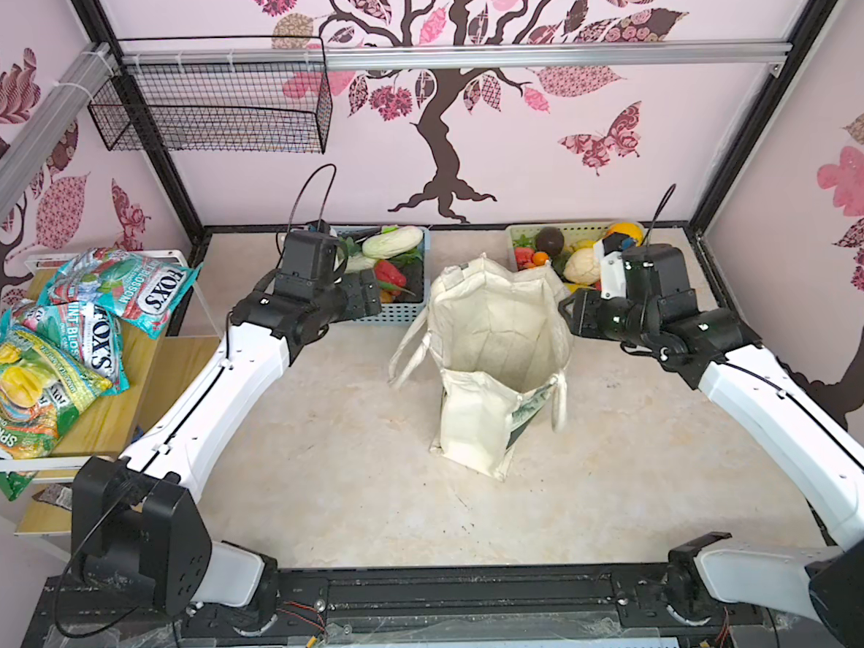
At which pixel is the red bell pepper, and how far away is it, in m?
(384, 269), 1.063 m
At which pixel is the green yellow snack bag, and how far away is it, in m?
(29, 386), 0.550 m
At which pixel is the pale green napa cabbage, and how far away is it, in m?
(388, 242), 1.071 m
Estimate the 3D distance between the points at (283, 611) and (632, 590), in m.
0.50
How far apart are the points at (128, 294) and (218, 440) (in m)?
0.25
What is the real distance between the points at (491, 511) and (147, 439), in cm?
57.1
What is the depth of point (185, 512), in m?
0.42
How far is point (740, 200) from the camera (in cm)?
115.5
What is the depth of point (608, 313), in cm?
69.0
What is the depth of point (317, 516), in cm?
84.2
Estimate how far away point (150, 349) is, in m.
0.64
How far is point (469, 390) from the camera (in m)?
0.77
